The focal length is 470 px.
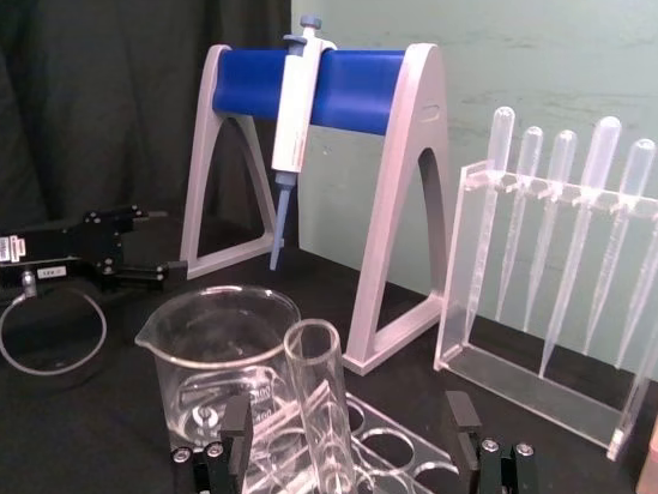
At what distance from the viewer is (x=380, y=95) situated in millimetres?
402

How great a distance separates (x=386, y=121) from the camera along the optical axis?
399mm

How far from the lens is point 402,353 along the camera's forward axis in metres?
0.46

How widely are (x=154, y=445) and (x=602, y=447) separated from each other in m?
0.34

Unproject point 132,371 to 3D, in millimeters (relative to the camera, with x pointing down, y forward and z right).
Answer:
(114, 421, -180)

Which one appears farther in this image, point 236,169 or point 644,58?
point 236,169

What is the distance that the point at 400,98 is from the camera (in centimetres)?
37.8

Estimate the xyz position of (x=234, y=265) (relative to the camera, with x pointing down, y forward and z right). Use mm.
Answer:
(25, 638, -129)

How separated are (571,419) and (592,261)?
412mm

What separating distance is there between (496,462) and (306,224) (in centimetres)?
97.3

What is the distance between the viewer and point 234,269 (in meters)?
0.63

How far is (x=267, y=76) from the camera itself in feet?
1.61

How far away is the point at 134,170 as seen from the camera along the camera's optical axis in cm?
86.6

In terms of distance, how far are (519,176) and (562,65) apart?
1.360 ft

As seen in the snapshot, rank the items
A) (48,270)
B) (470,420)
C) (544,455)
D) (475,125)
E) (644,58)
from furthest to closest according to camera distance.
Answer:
(475,125), (644,58), (48,270), (544,455), (470,420)

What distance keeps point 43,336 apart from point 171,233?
308mm

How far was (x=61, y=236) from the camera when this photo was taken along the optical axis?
1.315 feet

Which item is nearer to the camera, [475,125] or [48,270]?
[48,270]

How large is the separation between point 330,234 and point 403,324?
23.07 inches

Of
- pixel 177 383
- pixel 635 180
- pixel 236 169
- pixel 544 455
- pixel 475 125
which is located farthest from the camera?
pixel 236 169

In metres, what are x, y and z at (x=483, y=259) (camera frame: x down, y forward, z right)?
(0.011, 0.400, 0.129)

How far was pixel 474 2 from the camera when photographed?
720 mm
